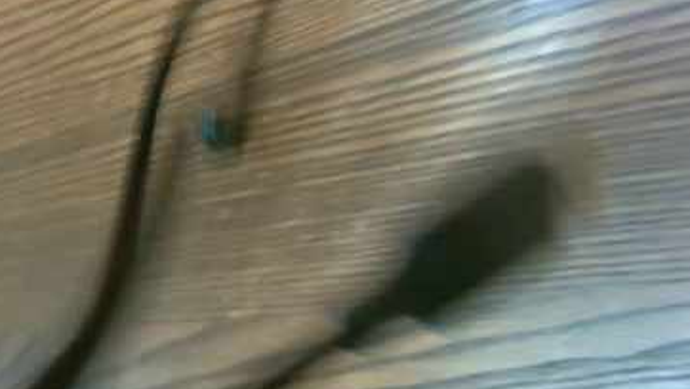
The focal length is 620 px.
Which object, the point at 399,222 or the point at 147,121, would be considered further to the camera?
the point at 147,121

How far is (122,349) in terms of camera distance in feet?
0.896

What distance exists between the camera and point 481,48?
0.184 meters

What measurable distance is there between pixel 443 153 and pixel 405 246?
0.110 ft

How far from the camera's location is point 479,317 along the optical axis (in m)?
0.205

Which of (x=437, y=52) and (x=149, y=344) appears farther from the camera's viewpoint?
(x=149, y=344)

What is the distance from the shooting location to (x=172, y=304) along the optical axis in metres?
0.254

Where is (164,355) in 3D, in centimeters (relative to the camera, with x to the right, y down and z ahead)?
(-8.0, 7.2, 26.4)

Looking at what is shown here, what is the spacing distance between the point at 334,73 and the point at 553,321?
102mm

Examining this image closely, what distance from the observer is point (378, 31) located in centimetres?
19.4

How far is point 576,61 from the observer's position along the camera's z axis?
17.7 centimetres

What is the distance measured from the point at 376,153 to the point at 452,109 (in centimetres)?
2.8

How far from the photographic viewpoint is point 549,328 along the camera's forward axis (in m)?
0.197

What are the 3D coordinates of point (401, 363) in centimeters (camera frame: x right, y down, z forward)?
(1.9, 6.0, 22.0)

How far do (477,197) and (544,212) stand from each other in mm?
19

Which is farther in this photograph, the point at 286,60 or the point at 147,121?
the point at 147,121

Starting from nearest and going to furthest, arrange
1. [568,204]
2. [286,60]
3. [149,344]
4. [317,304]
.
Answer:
[568,204] → [286,60] → [317,304] → [149,344]

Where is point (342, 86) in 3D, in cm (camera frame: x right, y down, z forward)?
(-0.2, -3.4, 20.2)

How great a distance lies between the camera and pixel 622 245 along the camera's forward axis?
18.4 centimetres

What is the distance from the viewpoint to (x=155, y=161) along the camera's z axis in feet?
0.782

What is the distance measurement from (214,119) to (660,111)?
137 millimetres

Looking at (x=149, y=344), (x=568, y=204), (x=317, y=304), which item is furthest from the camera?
(x=149, y=344)
